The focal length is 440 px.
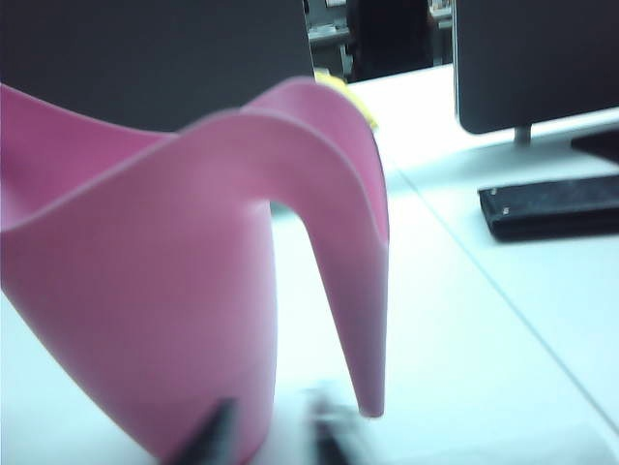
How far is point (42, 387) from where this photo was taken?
355 millimetres

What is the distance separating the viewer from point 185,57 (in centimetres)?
56.7

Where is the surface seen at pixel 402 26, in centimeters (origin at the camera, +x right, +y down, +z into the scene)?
(57.0, -132.8, 287.3)

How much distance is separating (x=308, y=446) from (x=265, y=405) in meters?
0.040

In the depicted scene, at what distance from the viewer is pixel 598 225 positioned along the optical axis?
41.6 centimetres

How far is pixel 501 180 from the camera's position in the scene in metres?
0.560

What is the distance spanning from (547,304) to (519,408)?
10.7cm

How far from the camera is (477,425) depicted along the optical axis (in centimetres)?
26.4

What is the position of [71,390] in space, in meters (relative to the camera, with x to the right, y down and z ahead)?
(-0.191, 0.125, 0.346)

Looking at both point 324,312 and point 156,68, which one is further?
point 156,68

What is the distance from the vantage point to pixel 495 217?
1.414 ft

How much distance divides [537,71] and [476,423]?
1.741ft

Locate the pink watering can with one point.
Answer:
[164, 290]

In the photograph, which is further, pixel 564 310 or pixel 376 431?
pixel 564 310

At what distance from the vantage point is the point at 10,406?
340mm

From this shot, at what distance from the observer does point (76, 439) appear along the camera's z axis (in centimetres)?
30.2

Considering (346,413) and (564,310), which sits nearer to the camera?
(346,413)

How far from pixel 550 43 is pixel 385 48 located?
2.541 metres
